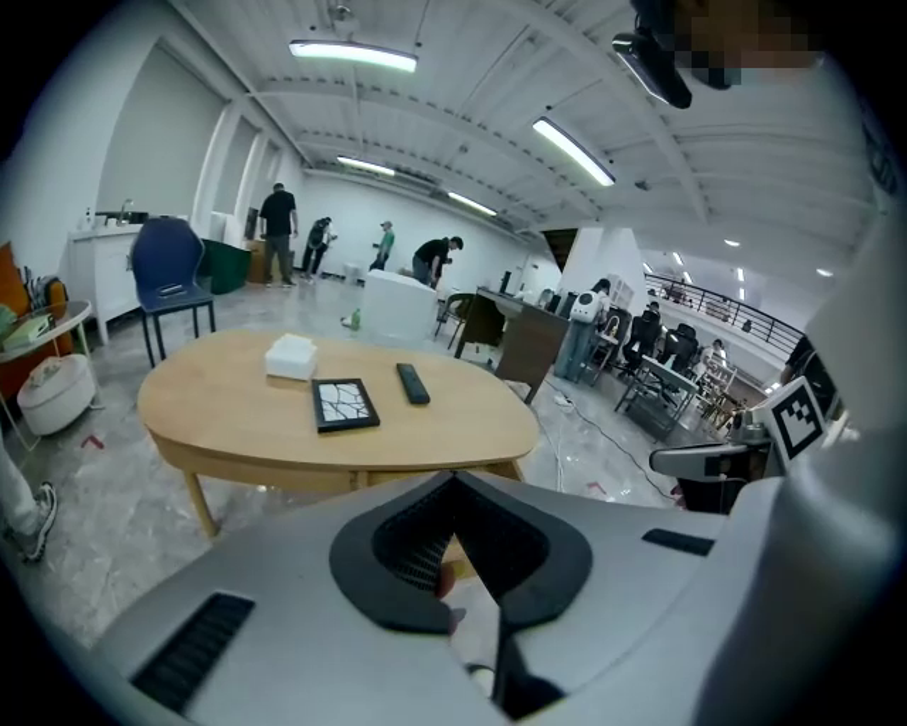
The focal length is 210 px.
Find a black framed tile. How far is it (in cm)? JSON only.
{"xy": [343, 403], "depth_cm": 38.4}
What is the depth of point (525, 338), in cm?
138.7
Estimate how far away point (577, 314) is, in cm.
251.1
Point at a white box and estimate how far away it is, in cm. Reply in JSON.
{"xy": [291, 356], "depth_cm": 38.5}
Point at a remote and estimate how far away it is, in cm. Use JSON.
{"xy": [411, 384], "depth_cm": 51.2}
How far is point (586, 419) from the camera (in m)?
1.78
